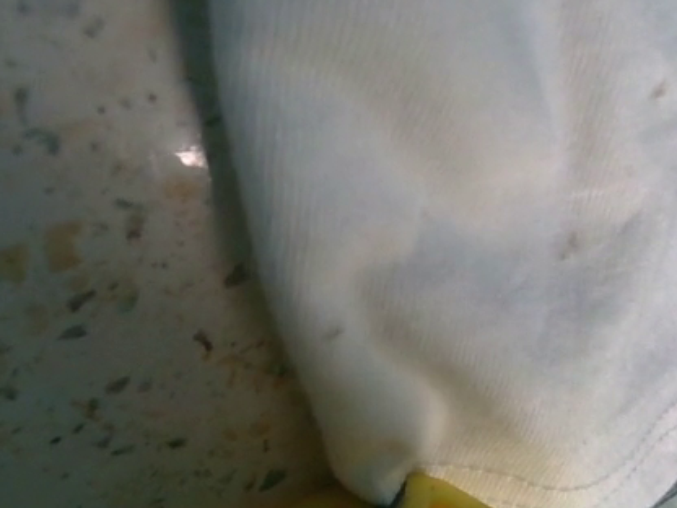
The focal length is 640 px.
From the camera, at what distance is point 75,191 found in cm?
5.2

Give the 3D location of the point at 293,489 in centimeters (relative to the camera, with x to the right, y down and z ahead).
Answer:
(-0.6, 3.1, 8.3)

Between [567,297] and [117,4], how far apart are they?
0.07m

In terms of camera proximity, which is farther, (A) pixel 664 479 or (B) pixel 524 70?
(A) pixel 664 479

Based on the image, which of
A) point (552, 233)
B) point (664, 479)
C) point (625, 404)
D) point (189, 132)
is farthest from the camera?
point (664, 479)

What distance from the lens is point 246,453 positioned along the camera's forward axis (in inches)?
2.97

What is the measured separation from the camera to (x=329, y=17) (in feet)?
0.18

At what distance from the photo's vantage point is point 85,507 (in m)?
0.07

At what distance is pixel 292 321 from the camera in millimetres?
66

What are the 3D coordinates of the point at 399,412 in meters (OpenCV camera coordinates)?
(0.008, 0.020, 0.077)

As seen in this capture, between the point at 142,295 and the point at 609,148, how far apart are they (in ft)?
0.19

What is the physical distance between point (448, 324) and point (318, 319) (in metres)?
0.02

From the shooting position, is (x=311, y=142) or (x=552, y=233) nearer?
(x=311, y=142)

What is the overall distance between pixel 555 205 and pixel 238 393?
0.04 m

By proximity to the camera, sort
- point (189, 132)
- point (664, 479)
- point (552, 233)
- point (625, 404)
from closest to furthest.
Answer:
point (189, 132) < point (552, 233) < point (625, 404) < point (664, 479)

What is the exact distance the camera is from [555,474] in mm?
102

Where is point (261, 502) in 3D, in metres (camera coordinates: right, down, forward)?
(-0.010, 0.032, 0.081)

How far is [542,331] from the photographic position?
0.09 meters

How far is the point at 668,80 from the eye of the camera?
0.08m

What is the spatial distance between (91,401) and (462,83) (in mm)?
47

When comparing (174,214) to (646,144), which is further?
(646,144)

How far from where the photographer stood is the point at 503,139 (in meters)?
0.07
